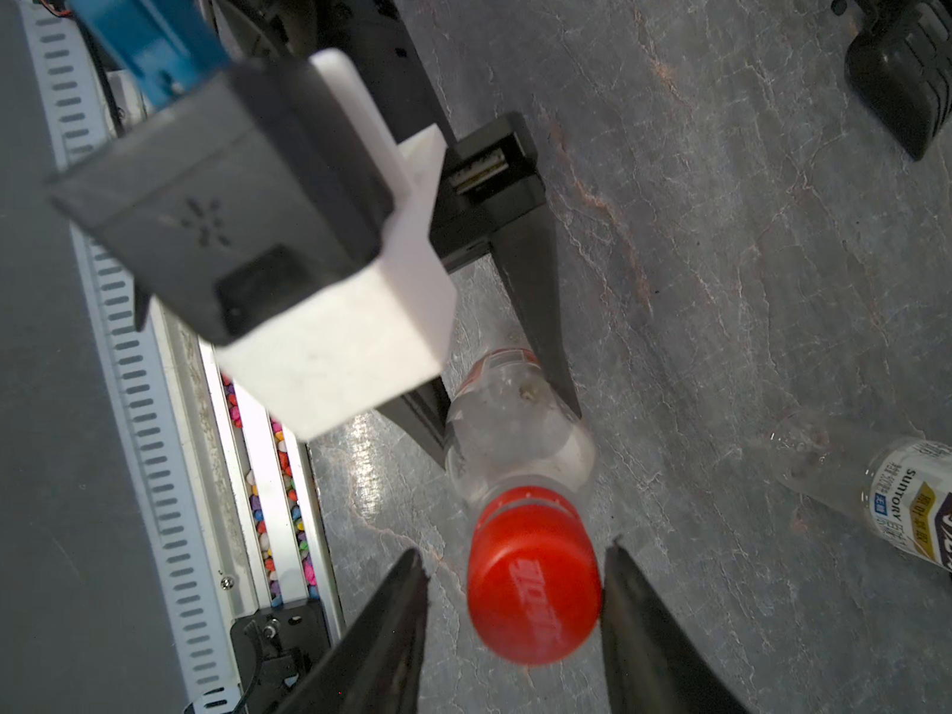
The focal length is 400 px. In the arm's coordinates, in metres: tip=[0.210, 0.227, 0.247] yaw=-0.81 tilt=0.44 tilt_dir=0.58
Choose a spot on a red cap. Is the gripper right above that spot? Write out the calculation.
Red cap: pixel (535, 575)
Going straight down, the gripper lands at: (513, 575)
Error right in the picture ≈ 0.003 m
Error up in the picture ≈ 0.008 m
Picture right, in the arm's axes = (cos(yaw), sin(yaw)) = (cos(-0.81), sin(-0.81)) = (0.689, -0.724)
Picture up, in the arm's axes = (-sin(yaw), cos(yaw)) = (0.724, 0.689)
Move = error right * picture right + error up * picture up = 0.003 * (0.689, -0.724) + 0.008 * (0.724, 0.689) = (0.008, 0.003) m
Goal = tip + move = (0.210, 0.227) + (0.008, 0.003) = (0.218, 0.230) m
Distance to move = sqrt(0.008^2 + 0.003^2) = 0.009 m
Lined up (within 0.02 m)? 0.009 < 0.02, so yes
